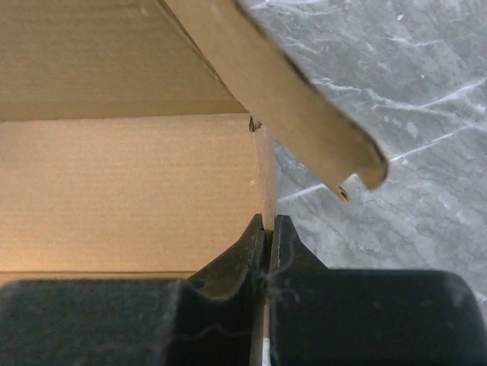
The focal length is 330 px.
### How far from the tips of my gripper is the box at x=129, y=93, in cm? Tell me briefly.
The straight-line distance between the gripper tips and the box at x=129, y=93 is 11.0 cm.

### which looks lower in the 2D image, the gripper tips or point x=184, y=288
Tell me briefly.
Point x=184, y=288 is lower in the 2D image.

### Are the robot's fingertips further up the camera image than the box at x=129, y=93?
No.

